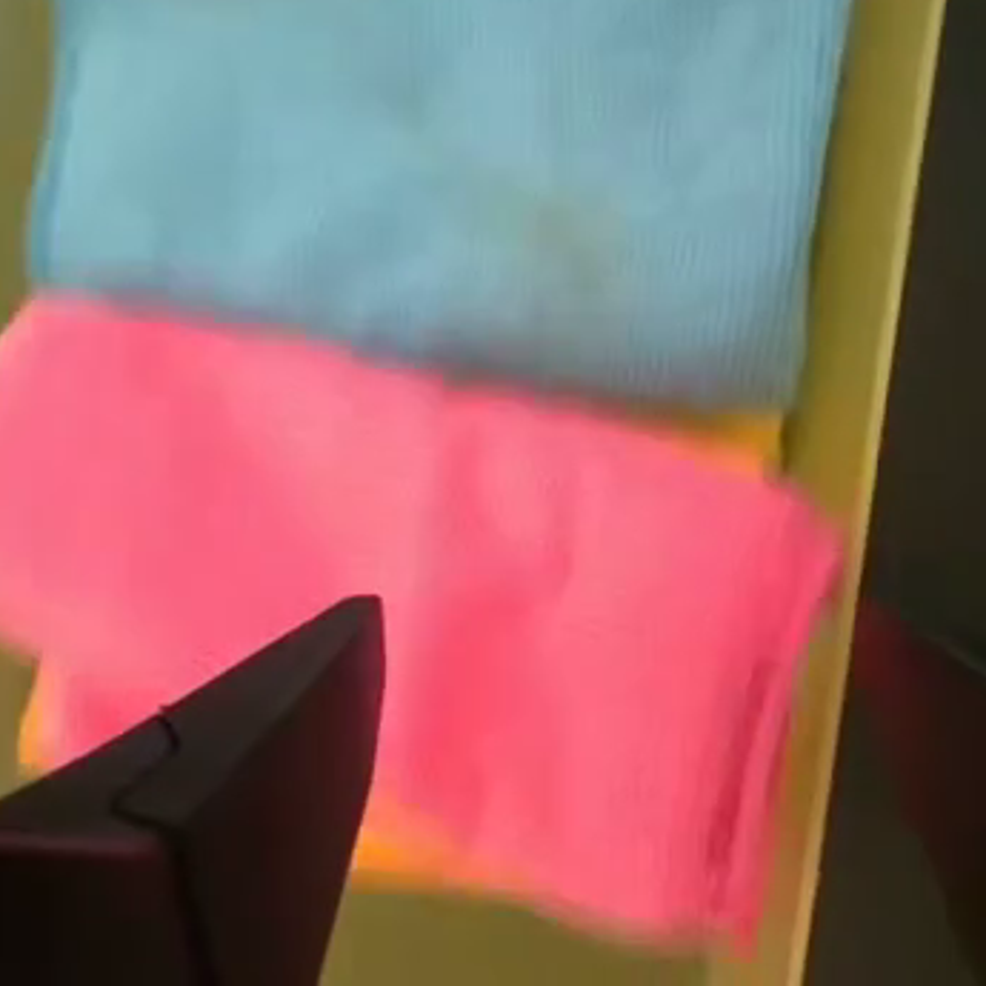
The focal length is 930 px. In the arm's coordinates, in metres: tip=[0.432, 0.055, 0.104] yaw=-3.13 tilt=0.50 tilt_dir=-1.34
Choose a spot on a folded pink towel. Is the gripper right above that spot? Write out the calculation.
Folded pink towel: at (478, 587)
Where the gripper would land: (643, 628)
Offset right in the picture ≈ -0.027 m
Offset up in the picture ≈ 0.008 m
Picture right, in the arm's axes = (cos(yaw), sin(yaw)) = (cos(-3.13), sin(-3.13)) = (-1.000, -0.012)
Picture up, in the arm's axes = (-sin(yaw), cos(yaw)) = (0.012, -1.000)
Move = offset right × picture right + offset up × picture up = -0.027 × (-1.000, -0.012) + 0.008 × (0.012, -1.000) = (0.027, -0.008) m
Goal = tip + move = (0.432, 0.055) + (0.027, -0.008) = (0.459, 0.047) m
Length of the move = √(0.027² + (-0.008)²) = 0.028 m
Lined up (within 0.02 m)? 0.028 ≥ 0.02, so no
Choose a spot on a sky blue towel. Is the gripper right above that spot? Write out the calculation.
Sky blue towel: at (450, 155)
Where the gripper would land: (643, 628)
Offset right in the picture ≈ -0.033 m
Offset up in the picture ≈ 0.088 m
Picture right, in the arm's axes = (cos(yaw), sin(yaw)) = (cos(-3.13), sin(-3.13)) = (-1.000, -0.012)
Picture up, in the arm's axes = (-sin(yaw), cos(yaw)) = (0.012, -1.000)
Move = offset right × picture right + offset up × picture up = -0.033 × (-1.000, -0.012) + 0.088 × (0.012, -1.000) = (0.034, -0.088) m
Goal = tip + move = (0.432, 0.055) + (0.034, -0.088) = (0.466, -0.033) m
Length of the move = √(0.034² + (-0.088)²) = 0.094 m
Lined up (within 0.02 m)? 0.094 ≥ 0.02, so no
